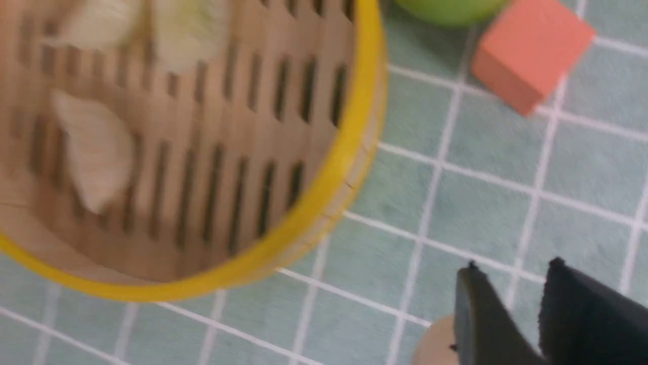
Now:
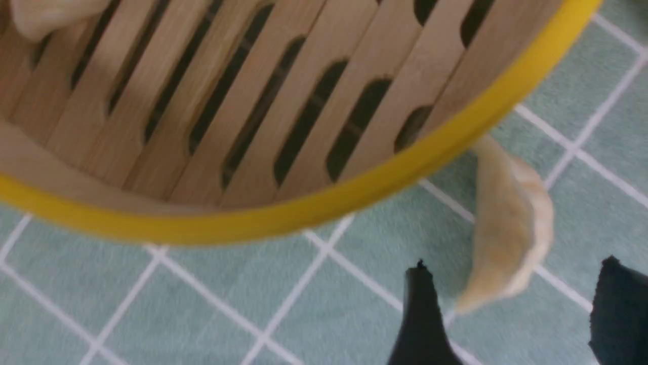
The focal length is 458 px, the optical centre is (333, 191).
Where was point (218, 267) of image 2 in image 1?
[252, 319]
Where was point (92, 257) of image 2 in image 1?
[173, 339]
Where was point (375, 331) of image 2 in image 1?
[364, 327]
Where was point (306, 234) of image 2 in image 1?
[300, 278]
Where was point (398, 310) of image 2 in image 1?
[373, 307]
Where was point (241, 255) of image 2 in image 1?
[264, 306]
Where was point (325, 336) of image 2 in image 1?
[333, 341]
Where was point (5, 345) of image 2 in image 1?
out of view
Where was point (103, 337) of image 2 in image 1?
out of view
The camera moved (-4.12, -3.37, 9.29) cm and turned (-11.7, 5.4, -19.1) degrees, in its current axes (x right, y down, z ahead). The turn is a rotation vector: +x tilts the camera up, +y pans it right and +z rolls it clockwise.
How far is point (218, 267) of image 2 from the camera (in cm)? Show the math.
Match in image 1: (252, 319)
Lens distortion: small
With the camera's turn undone = (252, 319) rotated by (11.7, -5.4, 19.1) degrees = (188, 186)
Shift in y = 186 − 267 = -81 px
Pixels from centre = 186 − 191 = -5 px
Depth = (focal length × move down − pixels from centre × move ahead) ÷ shift = (458 × (-3.37) − (-5) × 9.29) ÷ (-81) = (-1543.46 − (-46.45)) ÷ (-81) = -1497.01 ÷ (-81) = 18.5 cm
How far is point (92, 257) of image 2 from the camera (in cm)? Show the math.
Match in image 1: (173, 339)
Lens distortion: small
With the camera's turn undone = (173, 339) rotated by (11.7, -5.4, 19.1) degrees = (104, 179)
Shift in y = 179 − 257 = -78 px
Pixels from centre = 179 − 191 = -12 px
Depth = (focal length × move down − pixels from centre × move ahead) ÷ shift = (458 × (-3.37) − (-12) × 9.29) ÷ (-78) = (-1543.46 − (-111.48)) ÷ (-78) = -1431.98 ÷ (-78) = 18.4 cm
